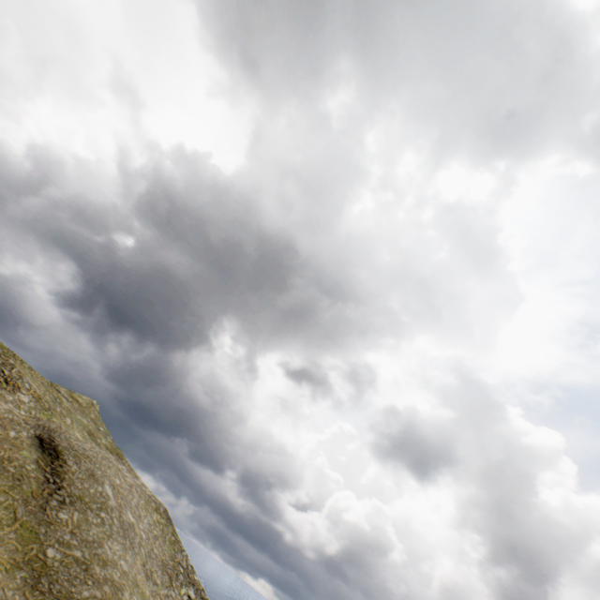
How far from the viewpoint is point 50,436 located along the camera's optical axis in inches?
1200

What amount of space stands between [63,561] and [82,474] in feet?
34.0

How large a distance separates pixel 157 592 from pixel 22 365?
32555 mm

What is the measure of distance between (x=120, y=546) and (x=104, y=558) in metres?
3.91

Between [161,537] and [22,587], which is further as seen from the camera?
[161,537]

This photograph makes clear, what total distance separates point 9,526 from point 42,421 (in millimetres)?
17554

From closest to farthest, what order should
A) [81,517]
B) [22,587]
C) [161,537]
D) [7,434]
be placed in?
[22,587], [81,517], [7,434], [161,537]

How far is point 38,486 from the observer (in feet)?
77.4

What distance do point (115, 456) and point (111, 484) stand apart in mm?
23173

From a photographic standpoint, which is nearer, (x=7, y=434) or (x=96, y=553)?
(x=96, y=553)

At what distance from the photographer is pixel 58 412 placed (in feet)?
128

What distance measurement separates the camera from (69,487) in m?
26.2

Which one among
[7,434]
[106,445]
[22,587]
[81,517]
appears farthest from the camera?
[106,445]

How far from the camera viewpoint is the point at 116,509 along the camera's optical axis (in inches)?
1163

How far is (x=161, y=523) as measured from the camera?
4125 cm

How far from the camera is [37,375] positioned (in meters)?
42.6

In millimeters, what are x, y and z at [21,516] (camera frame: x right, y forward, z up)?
(-18812, 20234, -14575)

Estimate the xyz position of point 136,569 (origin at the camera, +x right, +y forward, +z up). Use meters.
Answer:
(-14.77, 27.09, -24.34)

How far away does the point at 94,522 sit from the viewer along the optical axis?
82.2 feet

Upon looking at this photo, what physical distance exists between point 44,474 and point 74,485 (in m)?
2.89

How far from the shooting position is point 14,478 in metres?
22.5

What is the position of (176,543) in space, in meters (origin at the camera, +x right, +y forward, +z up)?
(-16.71, 40.66, -32.97)

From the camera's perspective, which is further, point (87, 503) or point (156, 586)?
point (156, 586)
